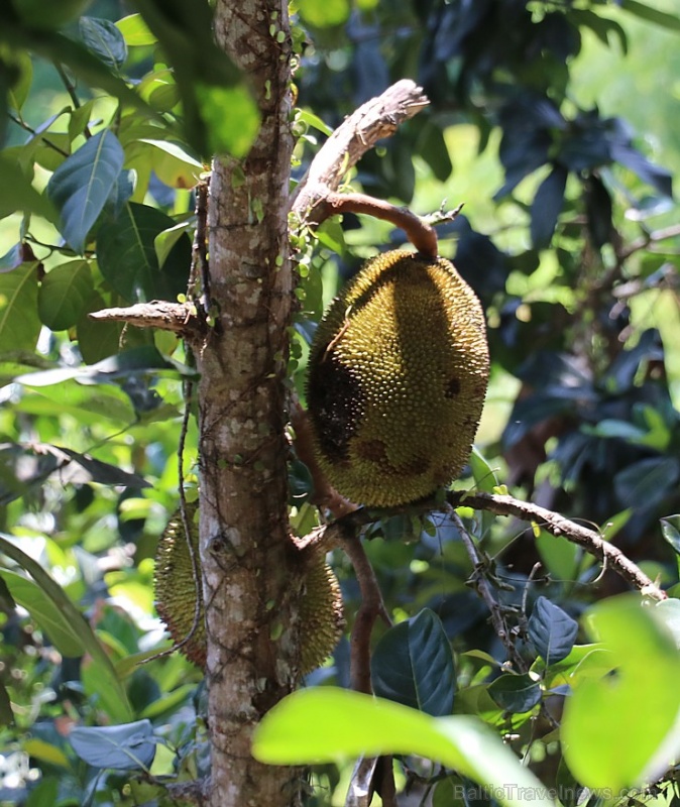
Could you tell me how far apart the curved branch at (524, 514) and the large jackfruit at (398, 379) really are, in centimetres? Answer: 25.4 cm
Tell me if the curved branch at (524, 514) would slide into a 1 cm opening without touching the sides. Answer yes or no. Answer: no
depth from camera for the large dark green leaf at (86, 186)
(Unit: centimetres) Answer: 190.5 cm
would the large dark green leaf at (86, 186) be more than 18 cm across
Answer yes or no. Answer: no
